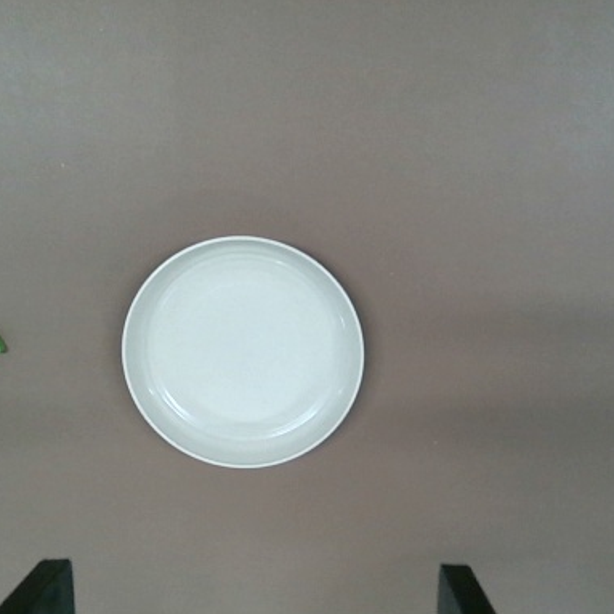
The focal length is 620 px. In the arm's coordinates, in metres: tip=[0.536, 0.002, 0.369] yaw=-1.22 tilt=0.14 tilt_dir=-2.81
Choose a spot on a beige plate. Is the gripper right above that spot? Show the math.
Beige plate: at (241, 353)
Where the gripper would land: (286, 312)
Gap right in the picture ≈ -0.038 m
Gap up in the picture ≈ -0.035 m
Picture right, in the arm's axes = (cos(yaw), sin(yaw)) = (cos(-1.22), sin(-1.22)) = (0.344, -0.939)
Picture up, in the arm's axes = (-sin(yaw), cos(yaw)) = (0.939, 0.344)
Move = gap right × picture right + gap up × picture up = -0.038 × (0.344, -0.939) + (-0.035) × (0.939, 0.344) = (-0.046, 0.024) m
New position = tip + move = (0.536, 0.002) + (-0.046, 0.024) = (0.490, 0.026) m
Length of the move = √((-0.046)² + 0.024²) = 0.052 m
Lined up (within 0.02 m)? 0.052 ≥ 0.02, so no
